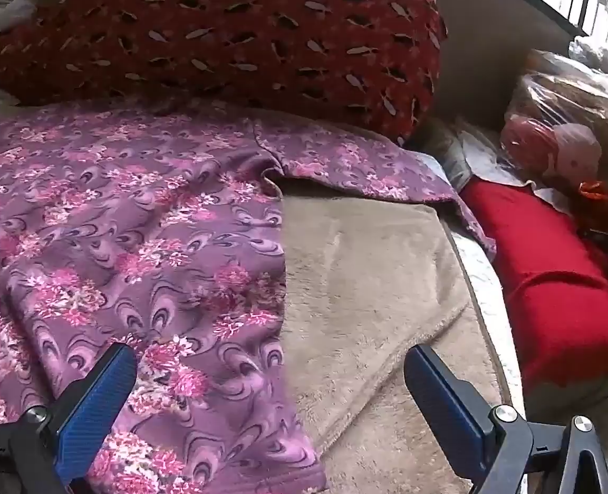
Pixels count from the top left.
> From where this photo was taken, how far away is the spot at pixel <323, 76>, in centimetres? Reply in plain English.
Depth: 53.5 cm.
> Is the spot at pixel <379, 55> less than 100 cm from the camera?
yes
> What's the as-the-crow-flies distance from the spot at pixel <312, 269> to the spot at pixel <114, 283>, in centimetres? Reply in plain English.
Close to 16.8 cm.
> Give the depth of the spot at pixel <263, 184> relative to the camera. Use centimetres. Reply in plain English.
Its depth is about 35.3 cm.
